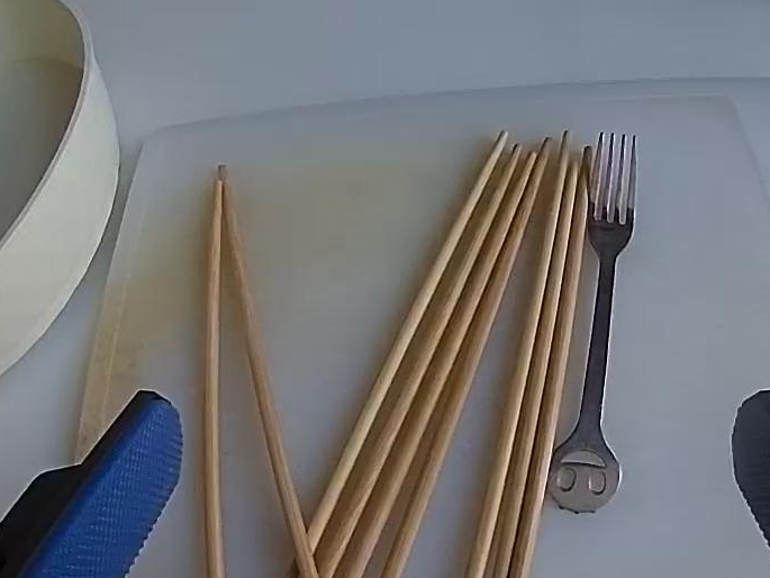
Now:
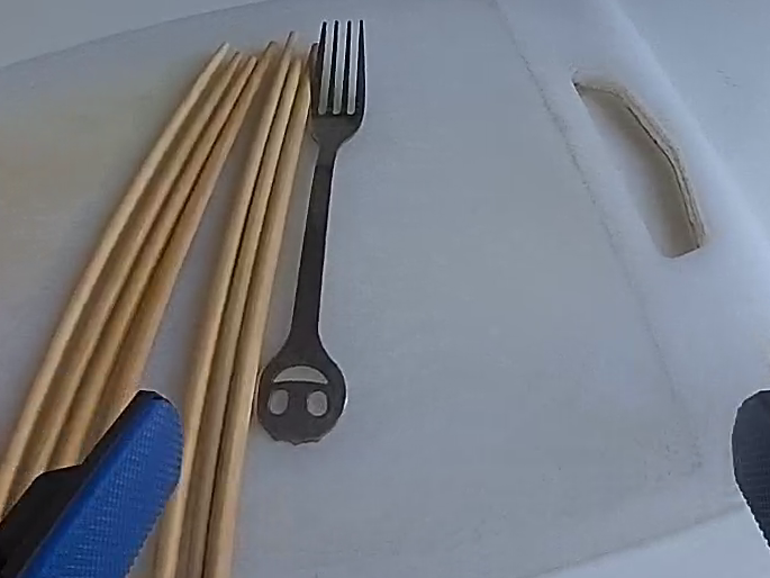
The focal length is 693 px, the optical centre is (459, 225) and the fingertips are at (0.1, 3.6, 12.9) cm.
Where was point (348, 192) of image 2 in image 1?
[622, 300]
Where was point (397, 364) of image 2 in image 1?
[655, 453]
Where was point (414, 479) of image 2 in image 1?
[663, 545]
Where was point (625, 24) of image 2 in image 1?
out of view
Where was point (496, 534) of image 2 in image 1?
out of view
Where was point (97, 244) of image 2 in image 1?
[403, 320]
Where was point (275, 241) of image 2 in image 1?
[566, 337]
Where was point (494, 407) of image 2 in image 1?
[724, 494]
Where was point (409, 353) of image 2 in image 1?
[664, 444]
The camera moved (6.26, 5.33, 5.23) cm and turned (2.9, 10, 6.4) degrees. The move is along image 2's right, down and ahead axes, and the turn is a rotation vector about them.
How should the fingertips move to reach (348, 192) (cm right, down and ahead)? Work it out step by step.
Match in image 1: (622, 300)
Lens distortion: small
Corrected for the turn = (622, 300) rotated by (-2.9, -10, -6.4) degrees = (508, 322)
Shift in x = 508 - 348 = 160 px
Pixels from centre = 508 - 459 = 49 px
Depth = (focal length · move right - pixels from centre · move ahead) / shift = (693 · 6.26 - 49 · 5.23) / 160 = (4338.18 - 256.27) / 160 = 4081.91 / 160 = 25.5 cm
Right of the camera = (x - centre x) · depth / focal length = (348 - 459) · 25.5 / 693 = -4.1 cm
Down from the camera = (y - centre y) · depth / focal length = (192 - 225) · 25.5 / 693 = -1.2 cm
Offset = (right, down, depth) - fingertips = (-4.1, -1.2, 25.5) - (0.1, 3.6, 12.9) = (-4.2, -4.8, 12.6) cm
Between the fingers? no
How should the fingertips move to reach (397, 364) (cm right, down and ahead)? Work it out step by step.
Match in image 1: (655, 453)
Lens distortion: too large to triangulate
Depth by eye ≈ 20.8 cm
Right of the camera = (x - centre x) · depth / focal length = (397 - 459) · 20.8 / 693 = -1.9 cm
Down from the camera = (y - centre y) · depth / focal length = (364 - 225) · 20.8 / 693 = 4.2 cm
Offset = (right, down, depth) - fingertips = (-1.9, 4.2, 20.8) - (0.1, 3.6, 12.9) = (-2.0, 0.6, 7.9) cm
Between the fingers? no
